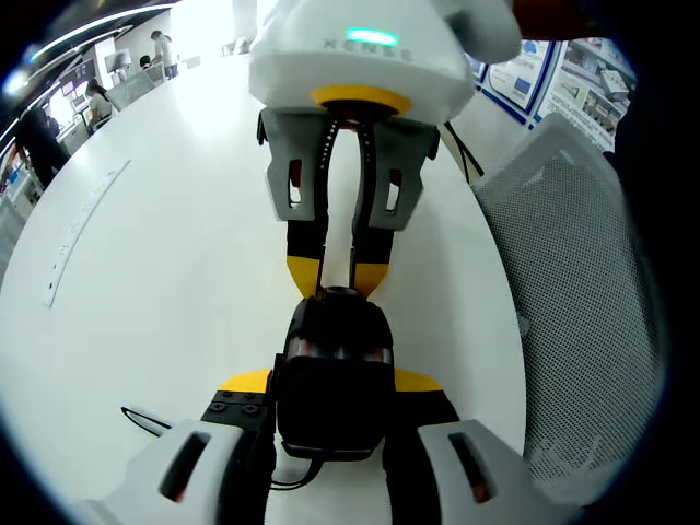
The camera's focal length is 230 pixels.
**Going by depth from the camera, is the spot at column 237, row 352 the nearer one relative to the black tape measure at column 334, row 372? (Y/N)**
N

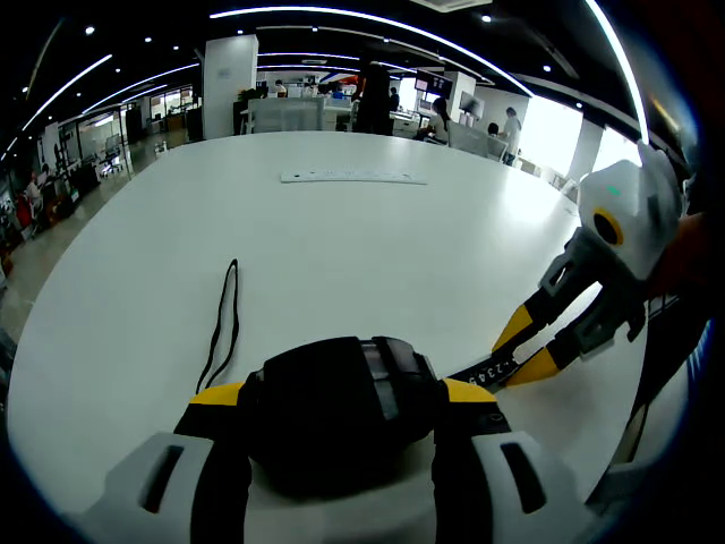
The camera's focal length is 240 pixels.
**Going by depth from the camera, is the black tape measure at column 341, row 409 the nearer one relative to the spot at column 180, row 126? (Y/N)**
Y

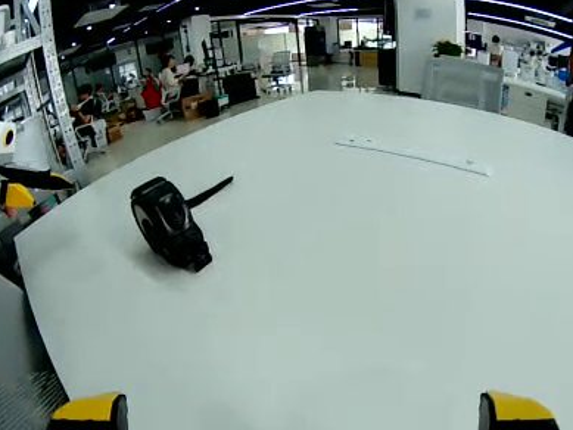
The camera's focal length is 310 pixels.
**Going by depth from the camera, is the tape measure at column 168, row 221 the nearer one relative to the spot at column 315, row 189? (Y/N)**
Y

